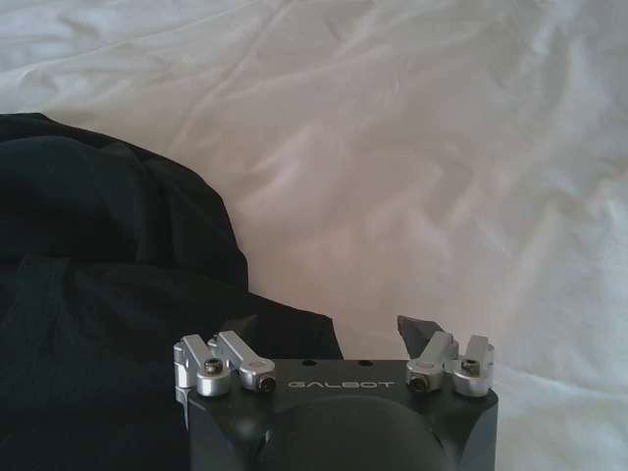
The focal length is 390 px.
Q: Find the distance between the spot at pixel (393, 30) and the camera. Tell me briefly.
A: 50.9cm.
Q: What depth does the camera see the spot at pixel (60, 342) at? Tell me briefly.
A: Approximately 20.5cm.
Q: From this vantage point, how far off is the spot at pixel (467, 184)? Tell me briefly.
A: Roughly 35.3cm from the viewpoint.
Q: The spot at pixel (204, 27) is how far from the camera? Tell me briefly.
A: Depth: 46.6cm.
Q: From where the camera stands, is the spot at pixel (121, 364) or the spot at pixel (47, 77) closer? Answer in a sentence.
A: Pretty sure it's the spot at pixel (121, 364).
